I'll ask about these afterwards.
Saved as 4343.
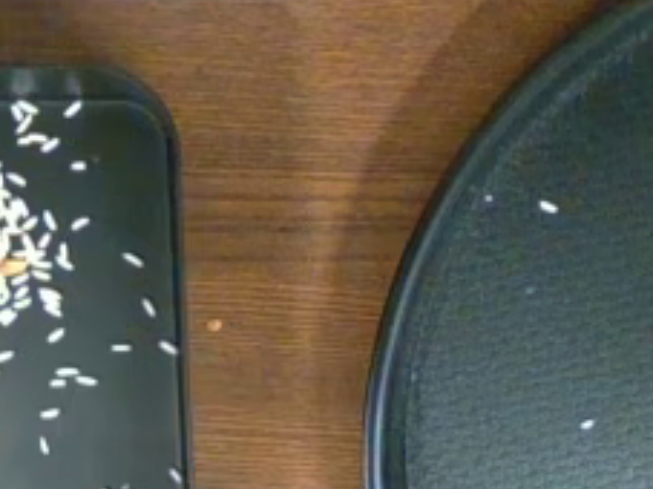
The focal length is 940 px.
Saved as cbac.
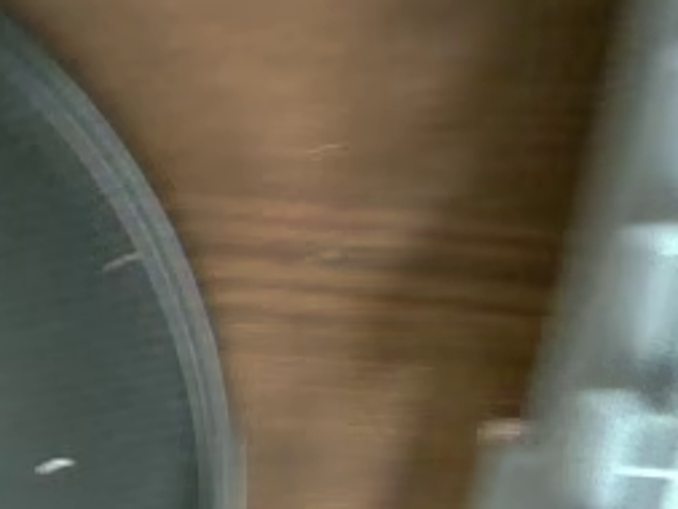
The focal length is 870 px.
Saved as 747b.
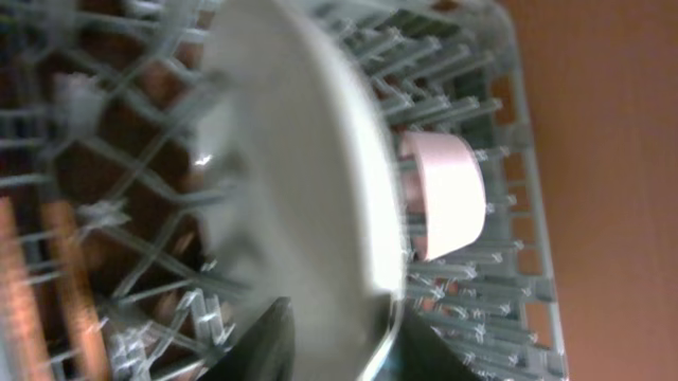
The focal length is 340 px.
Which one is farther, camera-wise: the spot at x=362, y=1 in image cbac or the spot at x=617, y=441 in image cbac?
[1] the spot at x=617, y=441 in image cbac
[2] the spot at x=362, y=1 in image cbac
[2] the spot at x=362, y=1 in image cbac
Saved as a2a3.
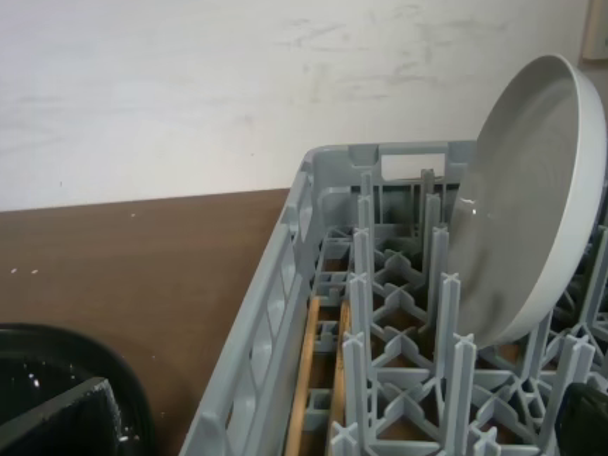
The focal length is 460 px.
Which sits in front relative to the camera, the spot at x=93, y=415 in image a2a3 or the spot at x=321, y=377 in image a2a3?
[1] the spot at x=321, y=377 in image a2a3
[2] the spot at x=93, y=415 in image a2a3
[2] the spot at x=93, y=415 in image a2a3
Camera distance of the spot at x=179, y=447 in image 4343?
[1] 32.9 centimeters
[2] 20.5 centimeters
[1] 32.9 centimeters
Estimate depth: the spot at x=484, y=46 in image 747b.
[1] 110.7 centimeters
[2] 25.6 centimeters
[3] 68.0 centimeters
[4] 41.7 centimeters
[4] 41.7 centimeters
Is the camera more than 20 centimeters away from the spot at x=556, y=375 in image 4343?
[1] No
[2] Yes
[2] Yes
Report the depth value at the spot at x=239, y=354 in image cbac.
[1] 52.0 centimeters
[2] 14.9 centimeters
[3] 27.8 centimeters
[3] 27.8 centimeters
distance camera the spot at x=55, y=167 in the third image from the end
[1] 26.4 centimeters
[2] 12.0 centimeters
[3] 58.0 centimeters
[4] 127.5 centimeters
[1] 26.4 centimeters
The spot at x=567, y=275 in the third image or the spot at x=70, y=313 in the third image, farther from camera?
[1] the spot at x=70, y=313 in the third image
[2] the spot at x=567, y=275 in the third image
[2] the spot at x=567, y=275 in the third image
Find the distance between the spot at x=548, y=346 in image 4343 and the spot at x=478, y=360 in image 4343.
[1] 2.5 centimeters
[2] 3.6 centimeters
[1] 2.5 centimeters
